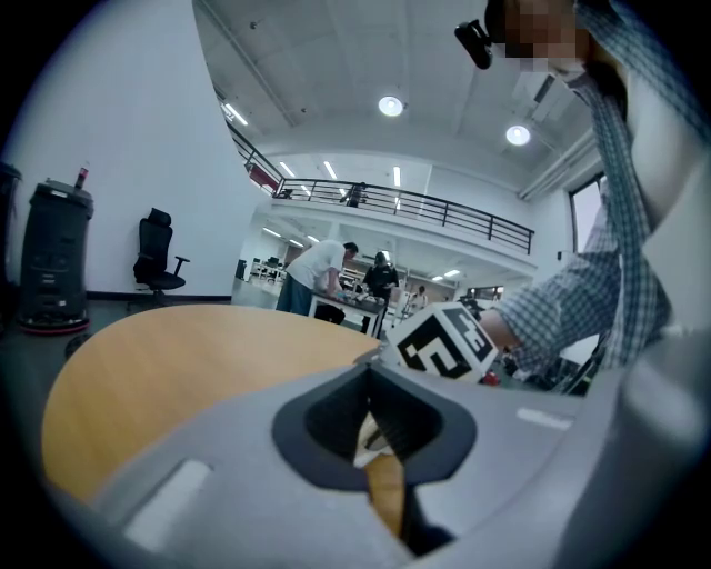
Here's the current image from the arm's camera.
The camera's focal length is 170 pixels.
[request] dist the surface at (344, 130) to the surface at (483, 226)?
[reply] 3.93m.
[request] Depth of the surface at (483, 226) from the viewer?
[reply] 3.12m.
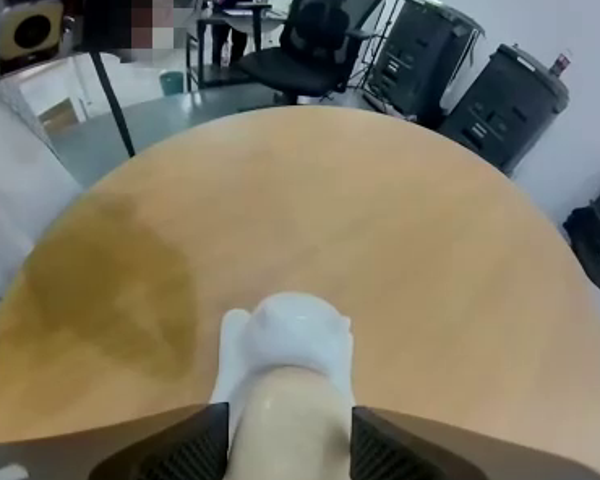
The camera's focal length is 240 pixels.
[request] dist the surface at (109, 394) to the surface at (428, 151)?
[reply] 0.40m.
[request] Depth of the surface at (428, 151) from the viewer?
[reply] 0.30m.
